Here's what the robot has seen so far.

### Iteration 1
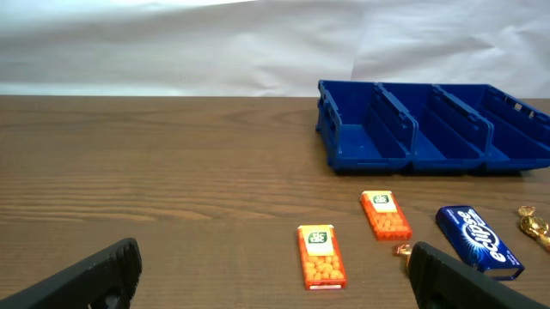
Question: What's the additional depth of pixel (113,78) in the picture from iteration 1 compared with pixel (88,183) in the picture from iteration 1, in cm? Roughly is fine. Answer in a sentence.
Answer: Along the optical axis, pixel (113,78) in the picture from iteration 1 lies beyond pixel (88,183) in the picture from iteration 1 by 22 cm.

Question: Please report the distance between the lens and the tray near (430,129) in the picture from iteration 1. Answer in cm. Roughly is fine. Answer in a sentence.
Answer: The tray near (430,129) in the picture from iteration 1 is at a depth of 47 cm.


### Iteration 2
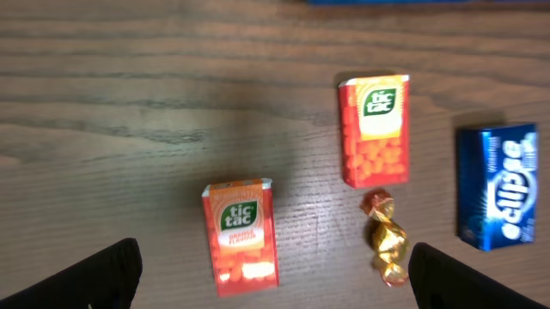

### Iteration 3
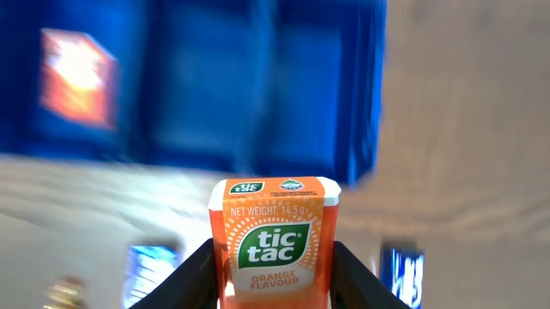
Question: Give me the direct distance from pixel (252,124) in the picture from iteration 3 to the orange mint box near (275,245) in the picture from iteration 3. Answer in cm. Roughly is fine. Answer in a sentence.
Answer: The 3D distance between pixel (252,124) in the picture from iteration 3 and the orange mint box near (275,245) in the picture from iteration 3 comes to 22 cm.


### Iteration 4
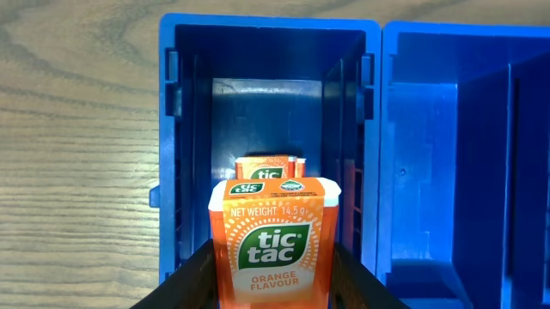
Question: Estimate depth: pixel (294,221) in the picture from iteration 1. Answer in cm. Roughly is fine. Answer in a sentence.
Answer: Pixel (294,221) in the picture from iteration 1 sits 32 cm from the camera.

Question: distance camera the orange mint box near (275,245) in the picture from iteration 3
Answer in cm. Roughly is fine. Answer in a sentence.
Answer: Measured from the camera, the orange mint box near (275,245) in the picture from iteration 3 is 8 cm away.

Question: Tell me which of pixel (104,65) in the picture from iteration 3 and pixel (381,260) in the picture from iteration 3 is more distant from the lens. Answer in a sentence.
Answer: Depth comparison of pixel (104,65) in the picture from iteration 3 and pixel (381,260) in the picture from iteration 3: the farther is pixel (381,260) in the picture from iteration 3.

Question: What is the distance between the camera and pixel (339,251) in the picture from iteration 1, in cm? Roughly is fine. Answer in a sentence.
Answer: The range from the camera to pixel (339,251) in the picture from iteration 1 is 27 cm.

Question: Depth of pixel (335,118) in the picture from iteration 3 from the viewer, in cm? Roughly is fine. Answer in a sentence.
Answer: Pixel (335,118) in the picture from iteration 3 has a depth from the camera of 30 cm.

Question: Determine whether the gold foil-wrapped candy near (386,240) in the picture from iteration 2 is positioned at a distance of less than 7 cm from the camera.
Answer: Nope.

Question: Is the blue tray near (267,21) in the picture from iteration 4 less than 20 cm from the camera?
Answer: Yep.

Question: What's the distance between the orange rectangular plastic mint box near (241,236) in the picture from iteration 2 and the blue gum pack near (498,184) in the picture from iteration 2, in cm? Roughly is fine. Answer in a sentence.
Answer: Between the orange rectangular plastic mint box near (241,236) in the picture from iteration 2 and the blue gum pack near (498,184) in the picture from iteration 2, the distance is 16 cm.

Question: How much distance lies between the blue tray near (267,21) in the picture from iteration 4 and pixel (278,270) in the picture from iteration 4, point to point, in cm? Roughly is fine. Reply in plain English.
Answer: Straight-line distance, the blue tray near (267,21) in the picture from iteration 4 to pixel (278,270) in the picture from iteration 4: 10 cm.

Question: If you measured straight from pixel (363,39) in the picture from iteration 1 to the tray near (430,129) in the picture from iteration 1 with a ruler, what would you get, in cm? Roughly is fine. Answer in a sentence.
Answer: distance from pixel (363,39) in the picture from iteration 1 to the tray near (430,129) in the picture from iteration 1 is roughly 22 cm

